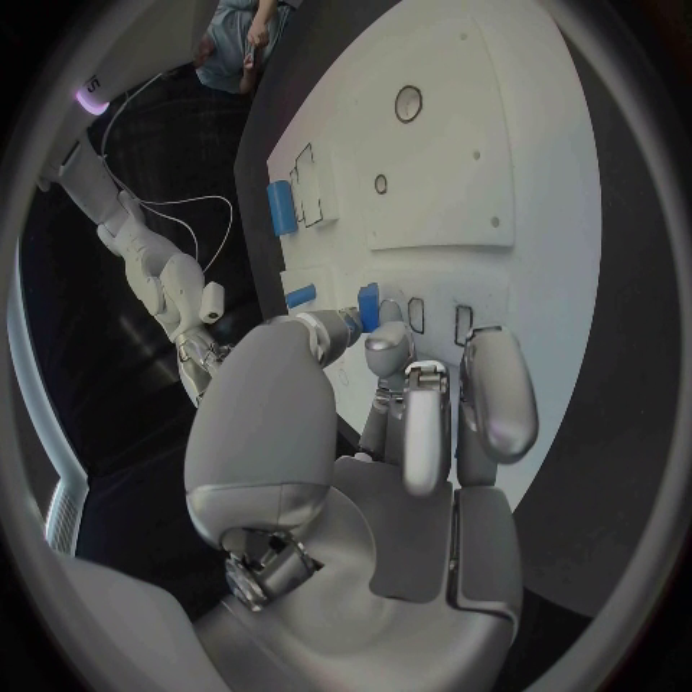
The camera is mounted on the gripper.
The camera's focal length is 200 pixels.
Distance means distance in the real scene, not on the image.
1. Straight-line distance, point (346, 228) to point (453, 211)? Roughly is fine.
11 cm
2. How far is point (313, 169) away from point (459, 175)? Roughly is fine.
14 cm
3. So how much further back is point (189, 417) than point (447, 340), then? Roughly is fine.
76 cm
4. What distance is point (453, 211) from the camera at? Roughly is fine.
10 cm
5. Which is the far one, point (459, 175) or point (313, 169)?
Point (313, 169)
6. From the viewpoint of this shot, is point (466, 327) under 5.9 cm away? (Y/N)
N
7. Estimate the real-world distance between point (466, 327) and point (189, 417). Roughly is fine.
132 cm
